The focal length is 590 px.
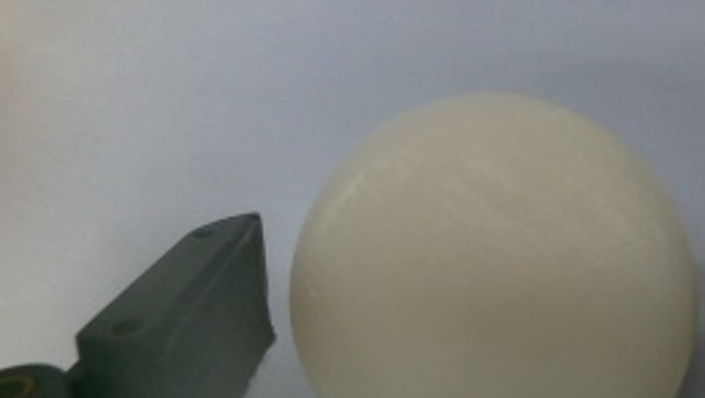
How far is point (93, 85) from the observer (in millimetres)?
159

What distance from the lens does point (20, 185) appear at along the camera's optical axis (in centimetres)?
16.1

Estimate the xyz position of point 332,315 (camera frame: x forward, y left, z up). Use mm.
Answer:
(80, 2, -16)

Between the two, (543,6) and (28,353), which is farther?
(28,353)

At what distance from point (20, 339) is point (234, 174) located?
67 millimetres

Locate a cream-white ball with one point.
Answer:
[494, 304]

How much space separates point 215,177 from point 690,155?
4.21 inches

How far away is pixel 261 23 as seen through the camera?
0.148 metres

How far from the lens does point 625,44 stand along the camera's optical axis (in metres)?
0.122

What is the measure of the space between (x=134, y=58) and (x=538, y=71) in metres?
0.100

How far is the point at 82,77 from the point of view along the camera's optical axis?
0.160m

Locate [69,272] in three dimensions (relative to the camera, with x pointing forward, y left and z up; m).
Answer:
(0.153, 0.068, -0.018)

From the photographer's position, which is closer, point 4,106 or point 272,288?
point 272,288

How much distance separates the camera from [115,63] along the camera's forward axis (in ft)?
0.519

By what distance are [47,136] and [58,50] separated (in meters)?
0.023

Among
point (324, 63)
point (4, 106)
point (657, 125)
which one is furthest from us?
point (4, 106)

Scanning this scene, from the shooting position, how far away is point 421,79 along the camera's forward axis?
0.441ft

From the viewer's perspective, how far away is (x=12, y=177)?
0.162 meters
